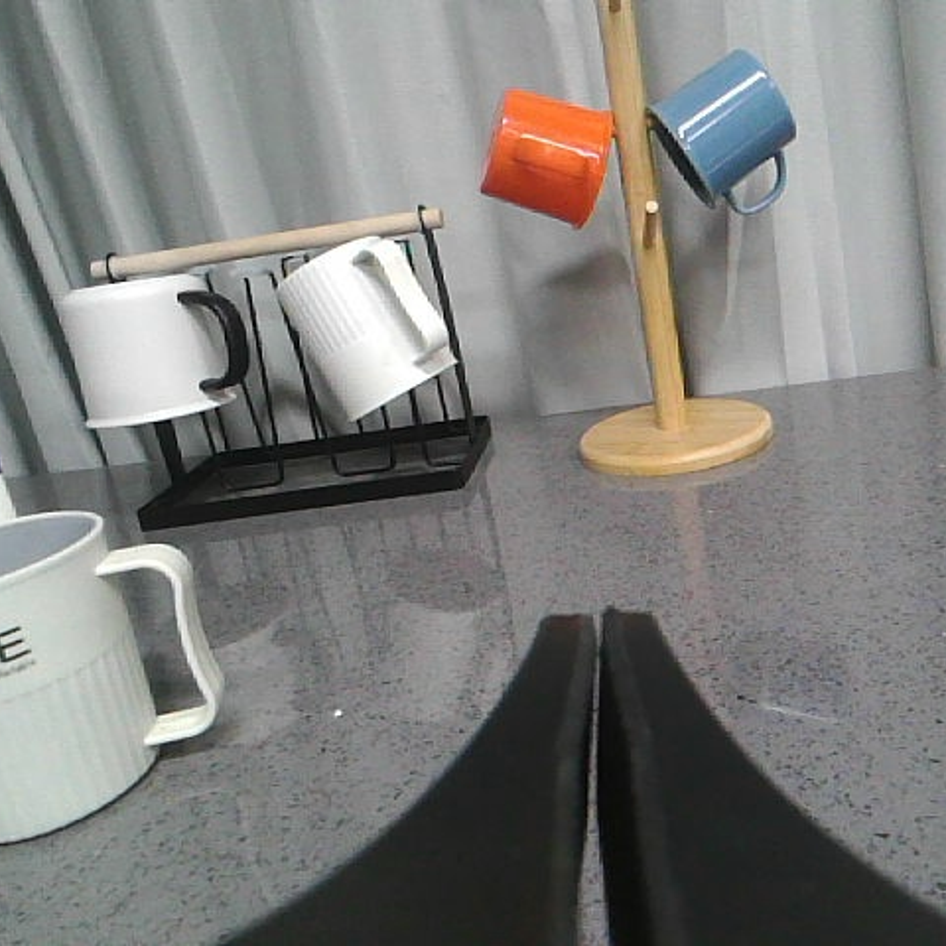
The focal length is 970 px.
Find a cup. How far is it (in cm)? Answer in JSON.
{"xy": [66, 671], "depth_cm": 34.2}
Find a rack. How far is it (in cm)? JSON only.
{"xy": [322, 470], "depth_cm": 71.8}
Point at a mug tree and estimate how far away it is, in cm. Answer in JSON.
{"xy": [667, 395], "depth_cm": 66.4}
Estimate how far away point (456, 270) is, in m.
0.786
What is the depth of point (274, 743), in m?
0.385
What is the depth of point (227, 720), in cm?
40.7
